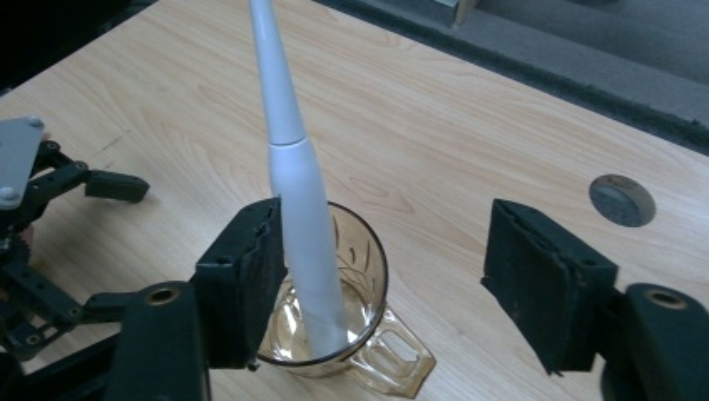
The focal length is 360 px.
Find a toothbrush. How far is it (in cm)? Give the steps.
Location: (301, 218)
Opposite edges: (271, 181), (319, 172)
Size in the image = √((319 - 271)² + (181 - 172)²) = 49 px
Real size ≈ 2.0 cm
Depth = focal length · real size / size in the image = 360 · 2.0 / 49 = 14.7 cm
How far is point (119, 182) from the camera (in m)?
0.28
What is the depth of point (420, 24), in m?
1.36
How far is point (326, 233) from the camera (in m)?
0.17
